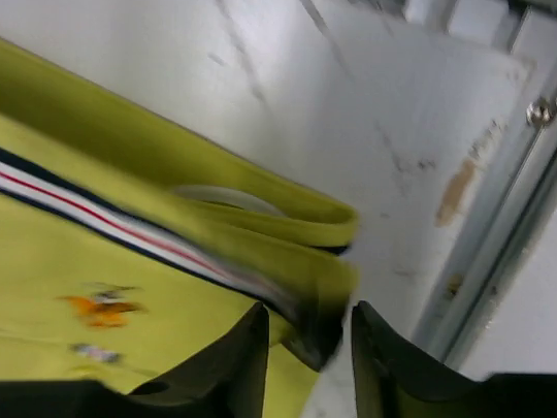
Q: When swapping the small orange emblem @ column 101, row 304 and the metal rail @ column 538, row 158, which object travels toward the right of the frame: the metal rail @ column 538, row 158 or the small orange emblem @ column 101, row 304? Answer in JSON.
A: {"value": "the small orange emblem"}
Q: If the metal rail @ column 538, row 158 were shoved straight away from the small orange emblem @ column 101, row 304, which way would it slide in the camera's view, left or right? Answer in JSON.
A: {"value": "right"}
